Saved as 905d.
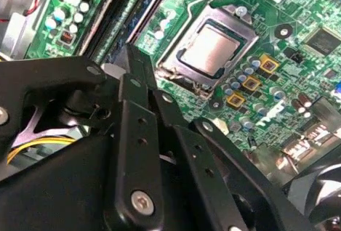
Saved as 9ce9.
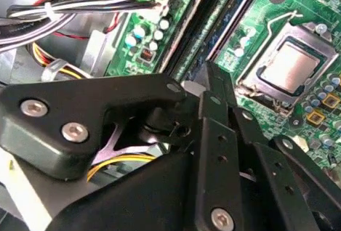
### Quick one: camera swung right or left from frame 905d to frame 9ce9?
left

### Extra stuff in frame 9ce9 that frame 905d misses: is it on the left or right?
left

